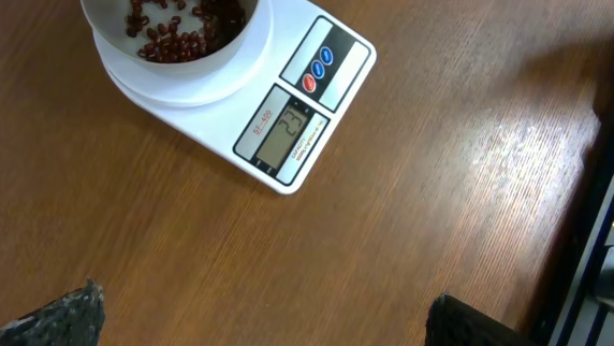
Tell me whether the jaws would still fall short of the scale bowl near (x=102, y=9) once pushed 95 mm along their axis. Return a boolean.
True
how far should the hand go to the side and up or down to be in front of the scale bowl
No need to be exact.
Left 118 mm, up 78 mm
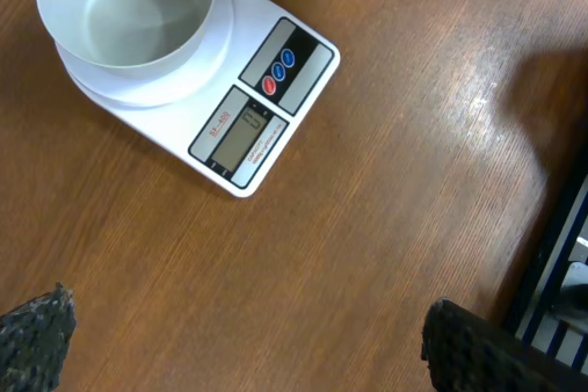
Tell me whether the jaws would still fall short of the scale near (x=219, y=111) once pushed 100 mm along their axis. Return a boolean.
True
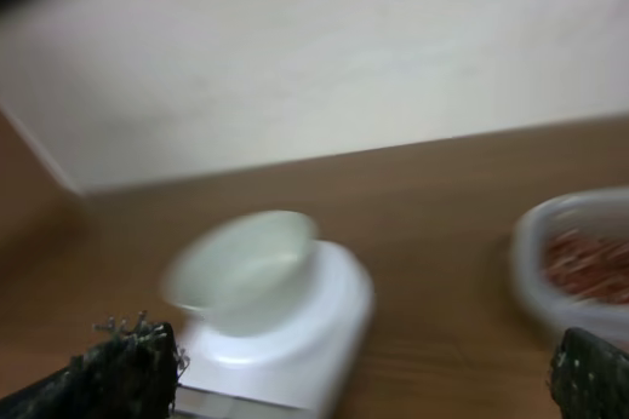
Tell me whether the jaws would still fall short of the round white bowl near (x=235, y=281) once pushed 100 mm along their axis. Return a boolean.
True
